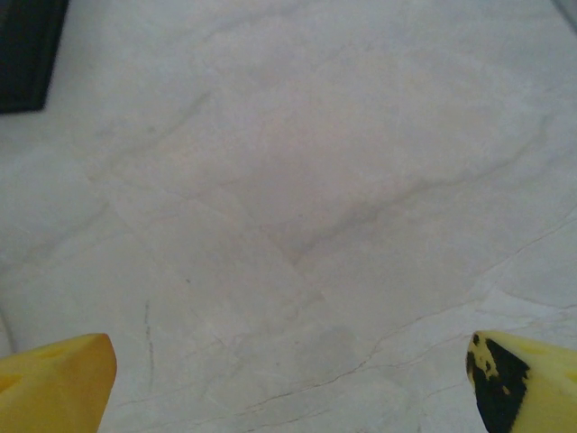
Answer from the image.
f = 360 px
the spot at column 554, row 208 observed depth = 18.6 cm
estimated depth of the spot at column 270, row 216 = 20.0 cm
estimated 3D distance, the spot at column 473, row 197 to the spot at column 554, row 208 = 4.1 cm
